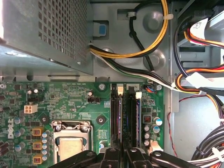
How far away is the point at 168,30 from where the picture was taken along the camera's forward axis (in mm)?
184

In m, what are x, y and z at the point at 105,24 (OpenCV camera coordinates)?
(-0.008, -0.084, 0.188)

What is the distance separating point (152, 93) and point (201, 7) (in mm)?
101

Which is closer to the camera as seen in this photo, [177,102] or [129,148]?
[129,148]

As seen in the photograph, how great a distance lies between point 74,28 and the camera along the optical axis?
10.7 centimetres

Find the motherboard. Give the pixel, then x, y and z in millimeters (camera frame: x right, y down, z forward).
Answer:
(70, 101), at (-53, 21, 181)

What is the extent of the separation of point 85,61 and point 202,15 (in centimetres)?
11.1

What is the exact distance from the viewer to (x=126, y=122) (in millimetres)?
164

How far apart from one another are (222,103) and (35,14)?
0.590ft

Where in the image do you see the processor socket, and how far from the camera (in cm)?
(71, 142), 17.5 cm

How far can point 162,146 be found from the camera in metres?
0.176

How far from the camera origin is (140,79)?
0.591 feet

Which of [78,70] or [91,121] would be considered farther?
[91,121]

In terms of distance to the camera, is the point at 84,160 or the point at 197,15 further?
the point at 197,15

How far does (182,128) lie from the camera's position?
19.2 cm

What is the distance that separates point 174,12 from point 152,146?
17.0 cm

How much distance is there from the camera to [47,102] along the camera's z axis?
181 mm

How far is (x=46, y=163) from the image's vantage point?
0.181 m

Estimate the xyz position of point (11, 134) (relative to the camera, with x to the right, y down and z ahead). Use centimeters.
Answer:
(-13.3, 6.5, 18.4)
